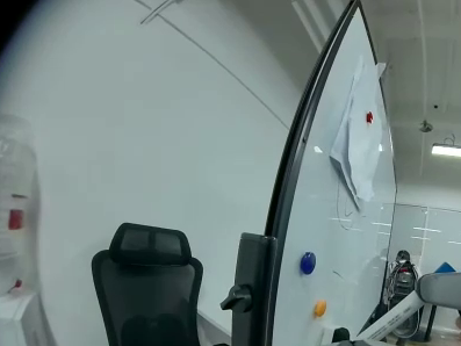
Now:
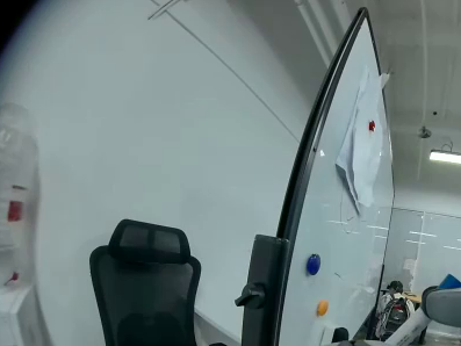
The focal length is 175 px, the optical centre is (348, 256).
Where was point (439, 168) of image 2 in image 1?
[442, 163]
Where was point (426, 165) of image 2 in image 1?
[429, 159]
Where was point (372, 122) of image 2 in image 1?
[369, 113]
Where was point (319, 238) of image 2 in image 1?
[315, 235]
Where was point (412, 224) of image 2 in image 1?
[416, 220]
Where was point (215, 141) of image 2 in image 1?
[213, 141]
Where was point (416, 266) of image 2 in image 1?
[420, 262]
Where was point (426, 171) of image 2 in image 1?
[429, 165]
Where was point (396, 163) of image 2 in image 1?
[398, 158]
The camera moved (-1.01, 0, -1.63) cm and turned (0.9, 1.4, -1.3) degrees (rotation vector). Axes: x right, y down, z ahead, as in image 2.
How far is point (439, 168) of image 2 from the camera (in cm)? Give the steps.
Match in image 1: (442, 163)
Lens distortion: too large to triangulate
Estimated depth ≈ 324.7 cm
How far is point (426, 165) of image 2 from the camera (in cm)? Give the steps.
Match in image 1: (429, 159)
Lens distortion: too large to triangulate
Estimated depth ≈ 330.9 cm
